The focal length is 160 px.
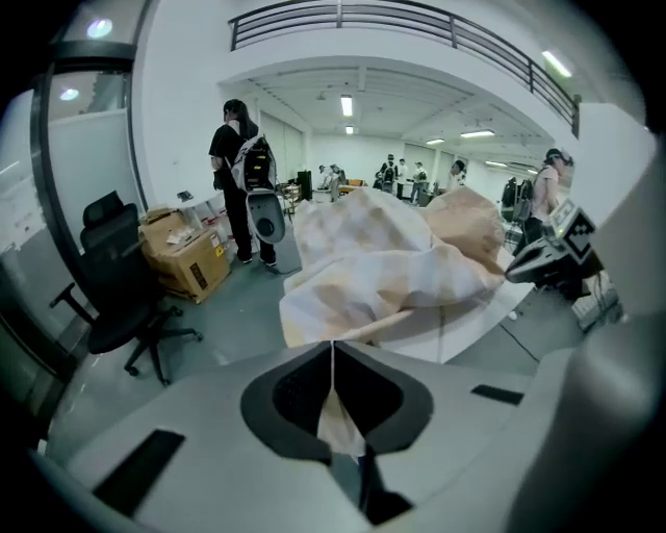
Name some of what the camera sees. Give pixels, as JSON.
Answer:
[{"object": "cloth", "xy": [386, 282]}, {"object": "person", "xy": [234, 167]}]

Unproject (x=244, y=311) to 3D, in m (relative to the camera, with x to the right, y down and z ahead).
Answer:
(-0.669, 0.356, 1.085)

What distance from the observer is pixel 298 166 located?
16.428 ft

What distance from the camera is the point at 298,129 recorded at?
4416 millimetres

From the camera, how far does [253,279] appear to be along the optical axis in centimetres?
140.4

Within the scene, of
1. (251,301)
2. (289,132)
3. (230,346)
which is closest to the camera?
(230,346)

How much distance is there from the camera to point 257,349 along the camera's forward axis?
2.822 ft

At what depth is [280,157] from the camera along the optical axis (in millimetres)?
3809

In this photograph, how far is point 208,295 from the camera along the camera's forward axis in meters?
1.168

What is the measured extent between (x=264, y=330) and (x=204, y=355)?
1.445ft

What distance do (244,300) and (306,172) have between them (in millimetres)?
4861

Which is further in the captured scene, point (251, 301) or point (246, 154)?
point (251, 301)

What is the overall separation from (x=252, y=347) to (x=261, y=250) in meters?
0.966

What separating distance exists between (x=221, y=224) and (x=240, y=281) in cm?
73.5

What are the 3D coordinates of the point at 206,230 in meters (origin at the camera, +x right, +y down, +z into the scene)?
(-1.129, -0.315, 1.184)

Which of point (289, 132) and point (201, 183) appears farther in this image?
point (289, 132)

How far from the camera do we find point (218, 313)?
103.8 centimetres

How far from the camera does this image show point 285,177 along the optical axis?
436.5 cm
